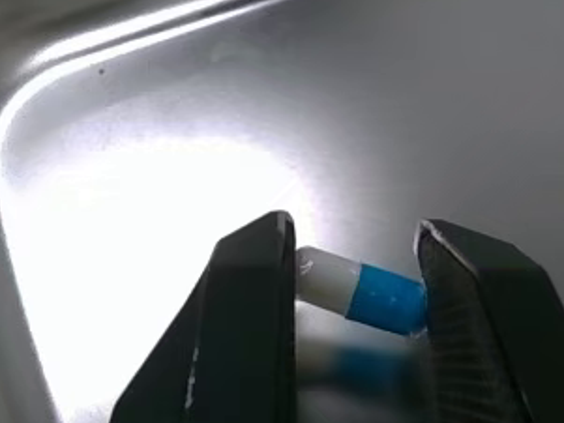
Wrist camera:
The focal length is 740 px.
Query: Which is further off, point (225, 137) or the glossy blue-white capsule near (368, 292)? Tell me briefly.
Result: Point (225, 137) sits farther back.
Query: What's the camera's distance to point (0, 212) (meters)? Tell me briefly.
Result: It's 0.130 meters away.
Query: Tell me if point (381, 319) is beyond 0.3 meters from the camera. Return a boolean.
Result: false
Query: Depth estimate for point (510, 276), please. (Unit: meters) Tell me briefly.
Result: 0.077 meters, roughly.
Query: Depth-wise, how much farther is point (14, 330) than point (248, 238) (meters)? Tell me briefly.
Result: 0.027 meters behind.
